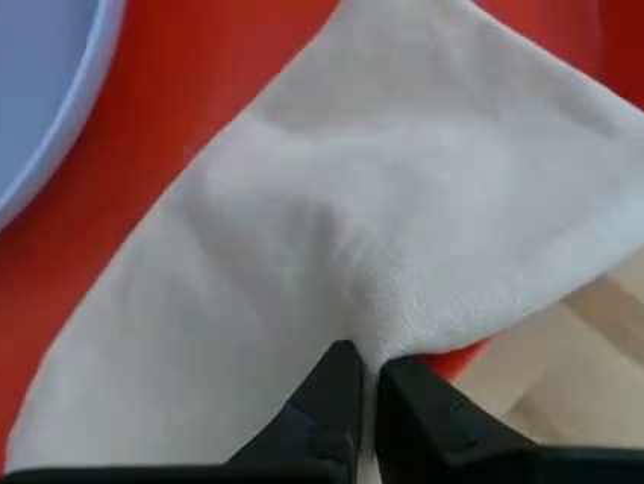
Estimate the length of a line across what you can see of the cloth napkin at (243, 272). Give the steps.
Physical span ≈ 20.6 cm
Edges: (24, 403), (581, 73)
Span in pixels = √((581 − 24)² + (403 − 73)²) = 647 px
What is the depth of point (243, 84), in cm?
18.3
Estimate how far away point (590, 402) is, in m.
0.16
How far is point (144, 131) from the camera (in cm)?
19.0
